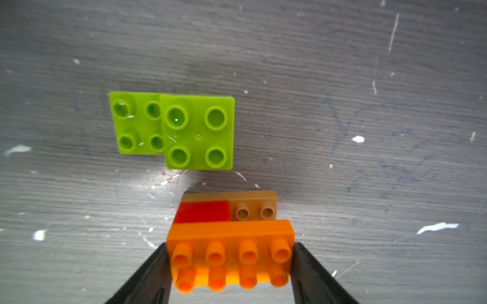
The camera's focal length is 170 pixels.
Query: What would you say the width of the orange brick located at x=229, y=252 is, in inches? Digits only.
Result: 1.2
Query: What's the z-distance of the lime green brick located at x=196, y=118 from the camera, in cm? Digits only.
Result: 6.9
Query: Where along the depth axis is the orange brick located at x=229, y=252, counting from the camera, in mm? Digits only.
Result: 81
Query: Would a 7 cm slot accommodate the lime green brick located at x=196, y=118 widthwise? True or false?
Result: true
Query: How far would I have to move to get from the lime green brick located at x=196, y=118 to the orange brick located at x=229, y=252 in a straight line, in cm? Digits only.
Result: 6.0
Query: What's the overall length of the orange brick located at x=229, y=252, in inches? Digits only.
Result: 2.2
